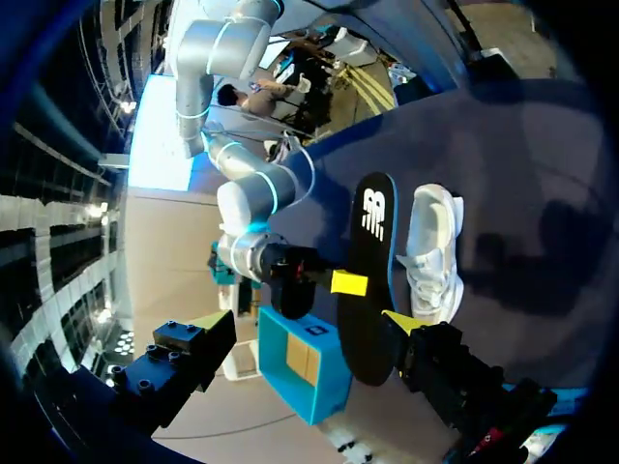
the spot at [281, 240] camera range: 38.2 centimeters
lens-to-spot at [382, 293] distance: 20.0 centimeters
the spot at [156, 199] vs the spot at [401, 305] closest: the spot at [401, 305]
the spot at [382, 293] to the spot at [156, 199] dist: 227.2 centimeters
greater camera distance (the spot at [374, 298], the spot at [244, 186]): the spot at [244, 186]
